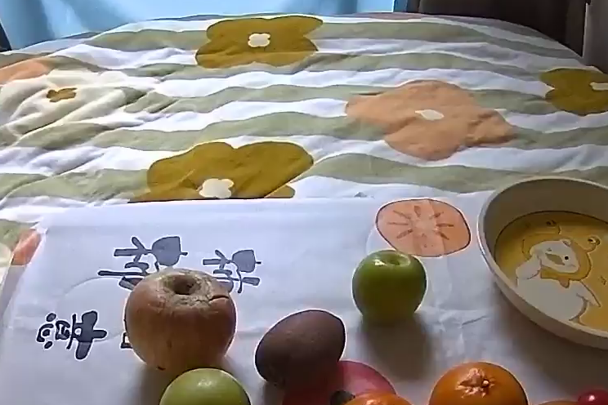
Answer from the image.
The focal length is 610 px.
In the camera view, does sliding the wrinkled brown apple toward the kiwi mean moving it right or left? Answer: Right.
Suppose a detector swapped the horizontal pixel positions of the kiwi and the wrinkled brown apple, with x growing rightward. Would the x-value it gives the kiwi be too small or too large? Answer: Too small.
